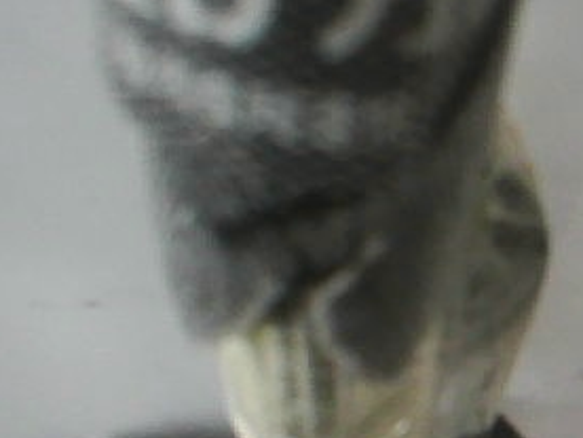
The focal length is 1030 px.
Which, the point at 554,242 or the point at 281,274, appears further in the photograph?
the point at 554,242

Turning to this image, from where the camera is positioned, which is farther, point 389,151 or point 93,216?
point 93,216

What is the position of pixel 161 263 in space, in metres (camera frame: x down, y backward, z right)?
(0.004, -0.102, -0.013)

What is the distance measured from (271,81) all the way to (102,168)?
0.097 feet

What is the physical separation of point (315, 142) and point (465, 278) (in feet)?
0.079

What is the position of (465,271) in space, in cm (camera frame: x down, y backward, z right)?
(0.4, -8.8, 1.5)

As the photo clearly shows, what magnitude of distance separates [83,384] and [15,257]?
21 mm

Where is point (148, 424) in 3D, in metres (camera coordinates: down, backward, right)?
(0.024, -0.120, -0.017)

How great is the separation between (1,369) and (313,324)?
1.94 inches

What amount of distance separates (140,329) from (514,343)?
0.127 ft

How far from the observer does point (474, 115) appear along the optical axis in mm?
80

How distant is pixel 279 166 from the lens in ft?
0.236

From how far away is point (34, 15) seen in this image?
8.3cm

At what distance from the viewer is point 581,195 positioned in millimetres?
94

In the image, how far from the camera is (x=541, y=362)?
110mm

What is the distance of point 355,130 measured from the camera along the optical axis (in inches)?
2.78

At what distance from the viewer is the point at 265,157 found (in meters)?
0.072

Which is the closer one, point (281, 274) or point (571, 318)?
point (281, 274)

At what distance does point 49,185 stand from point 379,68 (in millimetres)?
39

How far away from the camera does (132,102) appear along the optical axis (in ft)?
0.273

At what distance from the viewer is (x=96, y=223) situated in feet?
0.322
